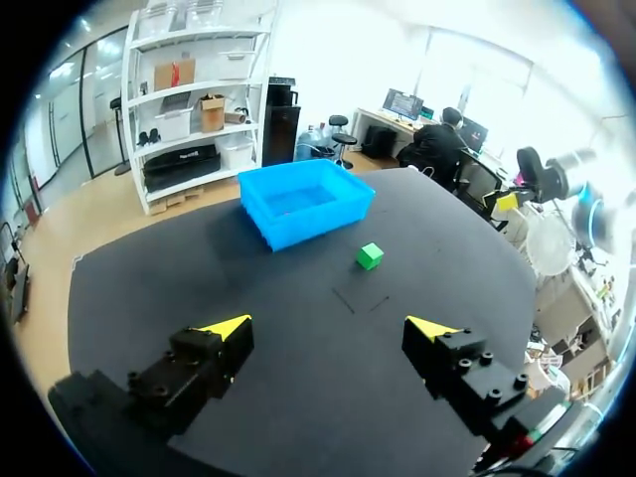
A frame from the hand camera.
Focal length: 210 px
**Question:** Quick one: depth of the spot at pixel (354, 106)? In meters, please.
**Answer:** Along the camera's viewing axis, the spot at pixel (354, 106) is 2.318 meters out.

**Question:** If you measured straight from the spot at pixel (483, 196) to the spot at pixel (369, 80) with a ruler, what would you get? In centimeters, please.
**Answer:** The Euclidean distance from the spot at pixel (483, 196) to the spot at pixel (369, 80) measures 210.5 centimeters.

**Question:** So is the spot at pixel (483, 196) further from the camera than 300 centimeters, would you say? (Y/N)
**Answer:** N

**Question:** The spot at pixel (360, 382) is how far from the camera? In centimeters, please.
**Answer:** Looking through the camera, the spot at pixel (360, 382) is about 21.2 centimeters away.

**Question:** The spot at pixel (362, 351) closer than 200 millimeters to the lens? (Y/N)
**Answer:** N

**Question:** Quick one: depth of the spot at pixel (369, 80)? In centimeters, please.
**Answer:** The distance between the lens and the spot at pixel (369, 80) is 213.2 centimeters.

